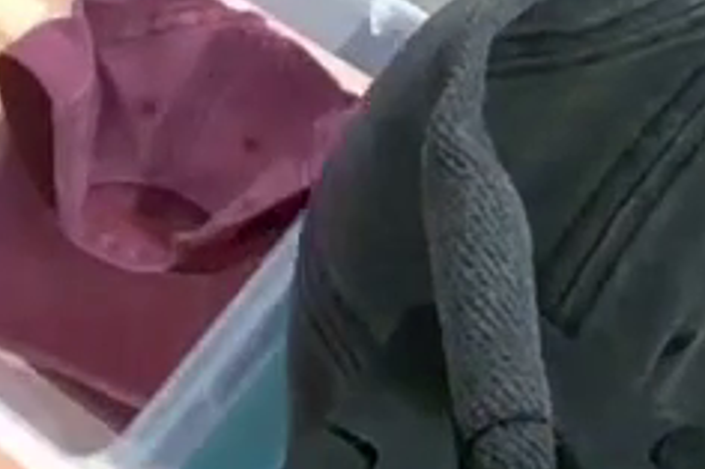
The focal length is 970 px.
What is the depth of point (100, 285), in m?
0.497
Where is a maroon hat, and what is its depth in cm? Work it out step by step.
Position in the image: (168, 129)
Edges: (12, 348), (231, 6)
Apparent span = √((231 − 12)² + (348 − 6)²) = 406 px
True span ≈ 20.8 cm
Depth = focal length × true span / apparent span = 970 × 20.8 / 406 = 49.7 cm
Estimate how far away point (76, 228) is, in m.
0.483
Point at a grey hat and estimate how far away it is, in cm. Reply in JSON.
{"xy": [598, 183], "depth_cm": 15.4}
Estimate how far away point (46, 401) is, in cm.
51.5
